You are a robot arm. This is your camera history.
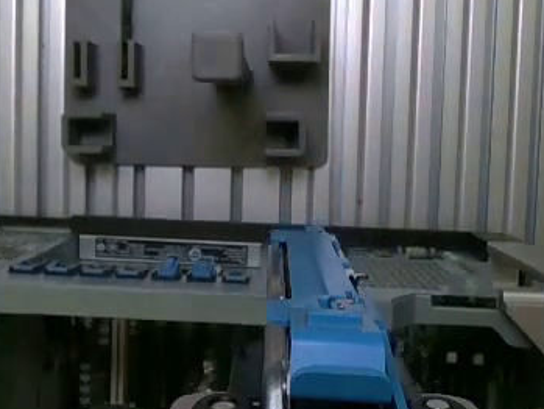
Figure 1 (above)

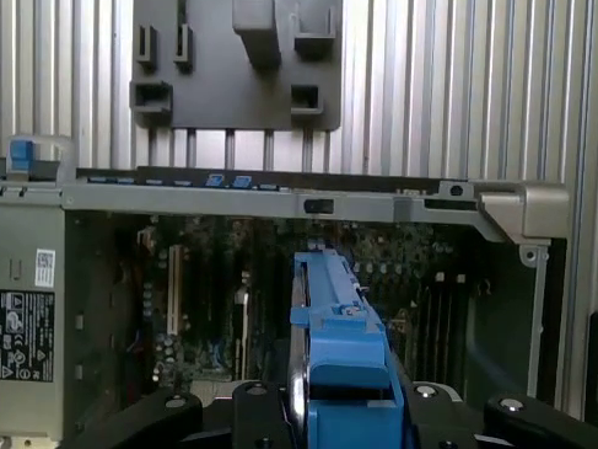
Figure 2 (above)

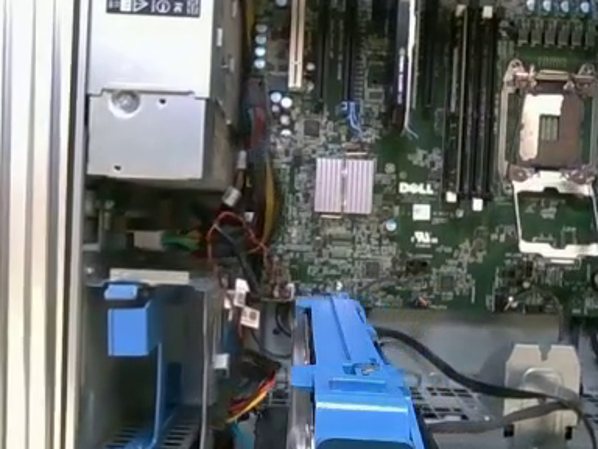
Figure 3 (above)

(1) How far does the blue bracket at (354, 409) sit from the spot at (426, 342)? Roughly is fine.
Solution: 395 millimeters.
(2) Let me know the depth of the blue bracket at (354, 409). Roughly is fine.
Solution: 111 millimeters.
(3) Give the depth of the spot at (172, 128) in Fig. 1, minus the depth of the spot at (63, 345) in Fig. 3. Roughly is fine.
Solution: 151 millimeters.
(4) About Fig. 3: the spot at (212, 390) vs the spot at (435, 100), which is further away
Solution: The spot at (435, 100).
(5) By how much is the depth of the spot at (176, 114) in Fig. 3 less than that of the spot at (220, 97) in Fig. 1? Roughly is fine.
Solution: 146 millimeters.
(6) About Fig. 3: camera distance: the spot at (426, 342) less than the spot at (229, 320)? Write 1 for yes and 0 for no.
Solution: 0
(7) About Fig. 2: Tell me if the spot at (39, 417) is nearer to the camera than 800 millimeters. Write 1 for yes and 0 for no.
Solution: 1
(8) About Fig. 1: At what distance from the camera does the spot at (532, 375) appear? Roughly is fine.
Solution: 418 millimeters.
